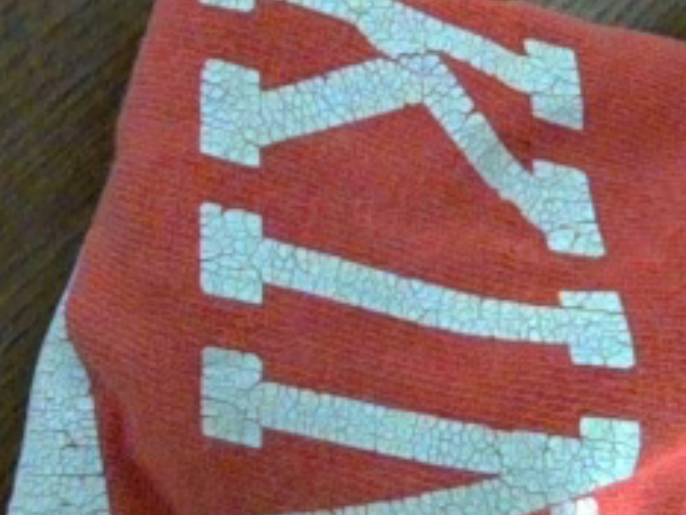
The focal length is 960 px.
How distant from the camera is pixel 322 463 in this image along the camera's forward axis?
3.40 inches

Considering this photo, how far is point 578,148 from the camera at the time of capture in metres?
0.097

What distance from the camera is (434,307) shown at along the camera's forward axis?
89 millimetres

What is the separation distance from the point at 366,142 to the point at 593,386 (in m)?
0.032

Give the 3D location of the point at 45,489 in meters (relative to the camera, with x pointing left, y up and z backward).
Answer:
(0.027, -0.022, -0.091)

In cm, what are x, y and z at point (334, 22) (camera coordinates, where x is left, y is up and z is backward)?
(0.1, 2.3, -9.5)

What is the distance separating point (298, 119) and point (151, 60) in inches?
0.61

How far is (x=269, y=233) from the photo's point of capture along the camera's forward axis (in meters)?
0.091

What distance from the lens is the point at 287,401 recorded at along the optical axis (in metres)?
0.088

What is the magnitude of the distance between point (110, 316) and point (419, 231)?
30mm

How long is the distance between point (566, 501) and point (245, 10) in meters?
0.056

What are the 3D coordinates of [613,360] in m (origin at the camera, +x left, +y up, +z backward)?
(-0.026, -0.010, -0.089)

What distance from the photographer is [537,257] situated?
92 mm

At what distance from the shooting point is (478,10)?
99 mm

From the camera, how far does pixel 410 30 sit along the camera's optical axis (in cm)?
9.6

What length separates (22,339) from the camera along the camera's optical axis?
4.25 inches

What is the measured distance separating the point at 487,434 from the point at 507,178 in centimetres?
2.5
